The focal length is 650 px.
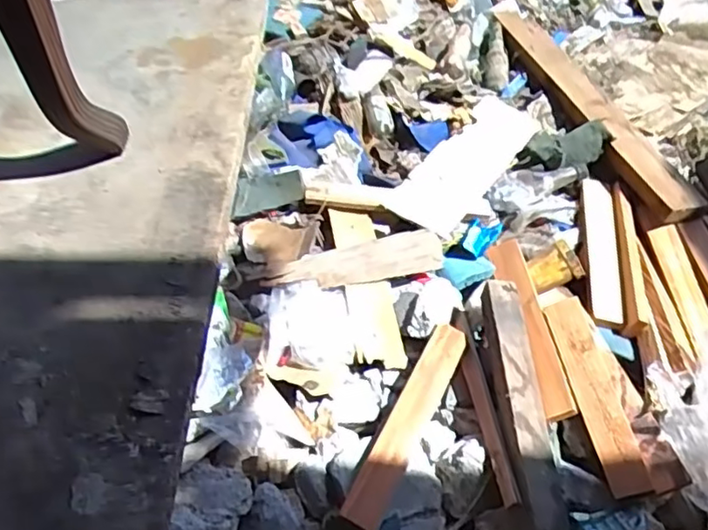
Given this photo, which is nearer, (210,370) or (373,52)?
(210,370)

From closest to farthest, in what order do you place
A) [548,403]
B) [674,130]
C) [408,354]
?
[548,403], [408,354], [674,130]

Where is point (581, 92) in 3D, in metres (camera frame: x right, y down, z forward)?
(0.483, -0.366, 1.376)

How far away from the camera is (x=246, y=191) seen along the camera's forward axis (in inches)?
48.66

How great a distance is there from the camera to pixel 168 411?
531mm

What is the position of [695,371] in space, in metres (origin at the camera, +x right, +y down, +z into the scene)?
(0.496, 0.155, 0.940)

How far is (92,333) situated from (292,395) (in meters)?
0.503

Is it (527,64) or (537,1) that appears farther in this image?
(537,1)

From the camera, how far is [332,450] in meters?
0.969

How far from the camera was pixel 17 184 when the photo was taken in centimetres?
68.9

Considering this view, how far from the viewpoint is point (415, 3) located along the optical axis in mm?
1666

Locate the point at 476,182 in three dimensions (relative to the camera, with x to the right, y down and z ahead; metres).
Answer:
(0.240, -0.162, 1.270)

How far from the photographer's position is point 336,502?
933 mm

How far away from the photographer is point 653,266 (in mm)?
1137

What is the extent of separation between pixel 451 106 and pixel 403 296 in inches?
19.91

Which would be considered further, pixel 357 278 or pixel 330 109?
pixel 330 109

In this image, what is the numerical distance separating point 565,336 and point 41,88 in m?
0.788

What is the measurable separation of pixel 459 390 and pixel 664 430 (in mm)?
290

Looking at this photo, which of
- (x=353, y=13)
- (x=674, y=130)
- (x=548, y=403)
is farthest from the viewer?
(x=353, y=13)

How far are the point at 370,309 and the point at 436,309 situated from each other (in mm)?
119

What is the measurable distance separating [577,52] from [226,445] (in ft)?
3.962

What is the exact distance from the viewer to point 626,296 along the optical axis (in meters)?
1.067

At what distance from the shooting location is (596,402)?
92.6 centimetres
